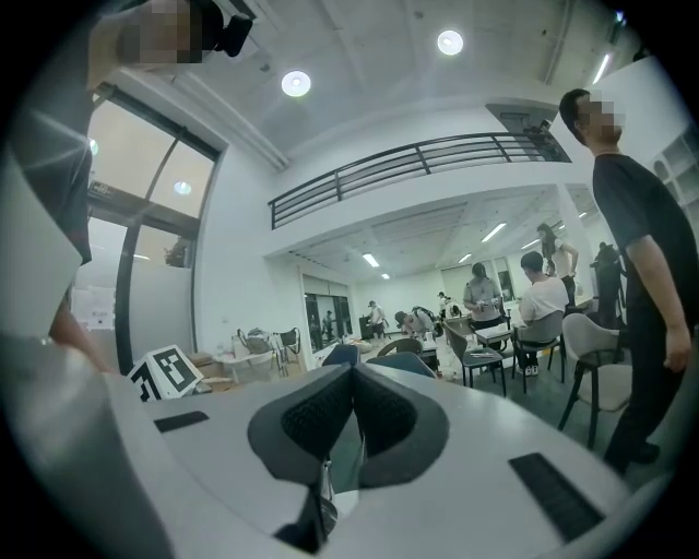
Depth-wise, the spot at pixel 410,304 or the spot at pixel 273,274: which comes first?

The spot at pixel 273,274

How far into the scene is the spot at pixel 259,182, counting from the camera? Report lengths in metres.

Around 3.23 meters

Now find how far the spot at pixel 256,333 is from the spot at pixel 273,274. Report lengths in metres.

Around 1.53 meters

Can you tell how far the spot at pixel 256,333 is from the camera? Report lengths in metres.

Around 2.14 meters

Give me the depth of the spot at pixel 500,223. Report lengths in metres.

Around 3.06 meters

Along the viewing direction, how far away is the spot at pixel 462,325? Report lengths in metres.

Around 4.23 meters

